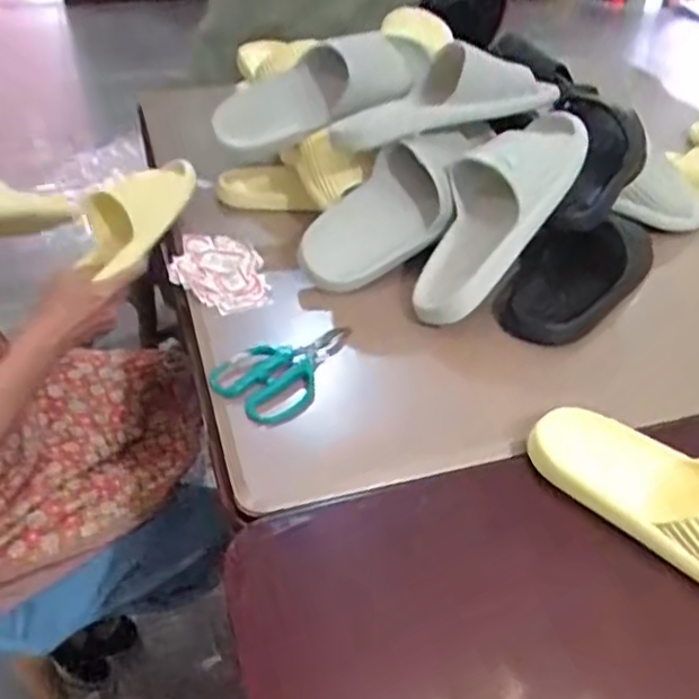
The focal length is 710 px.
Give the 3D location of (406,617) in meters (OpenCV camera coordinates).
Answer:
(0.049, 0.230, 0.606)

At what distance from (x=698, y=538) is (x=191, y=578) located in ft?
2.089

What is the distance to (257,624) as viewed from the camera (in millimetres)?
590

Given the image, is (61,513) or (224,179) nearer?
(61,513)

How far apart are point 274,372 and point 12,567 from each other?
406mm

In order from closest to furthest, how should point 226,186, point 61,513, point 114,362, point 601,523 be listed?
1. point 601,523
2. point 61,513
3. point 226,186
4. point 114,362

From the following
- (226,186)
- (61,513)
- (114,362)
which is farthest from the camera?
(114,362)

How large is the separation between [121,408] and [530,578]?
2.150ft

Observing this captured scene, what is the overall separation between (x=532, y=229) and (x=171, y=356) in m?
0.617

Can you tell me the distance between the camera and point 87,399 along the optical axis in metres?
1.016

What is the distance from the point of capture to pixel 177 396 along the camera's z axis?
105.8 centimetres

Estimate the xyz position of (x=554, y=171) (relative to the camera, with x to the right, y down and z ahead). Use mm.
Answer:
(205, -178, 707)

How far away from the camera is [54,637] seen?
33.13 inches

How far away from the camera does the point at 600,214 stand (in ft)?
2.433

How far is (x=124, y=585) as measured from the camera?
86.0 centimetres

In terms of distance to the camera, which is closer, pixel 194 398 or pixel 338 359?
pixel 338 359

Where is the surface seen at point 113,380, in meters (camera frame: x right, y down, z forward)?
(-0.359, 0.047, 1.073)

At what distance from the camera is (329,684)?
627 mm

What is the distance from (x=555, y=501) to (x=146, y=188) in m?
0.646

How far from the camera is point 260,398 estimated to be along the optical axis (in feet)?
2.088

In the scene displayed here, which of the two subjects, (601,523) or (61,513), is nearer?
(601,523)

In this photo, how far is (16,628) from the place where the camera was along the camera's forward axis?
0.801m

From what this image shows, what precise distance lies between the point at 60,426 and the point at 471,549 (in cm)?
58.5
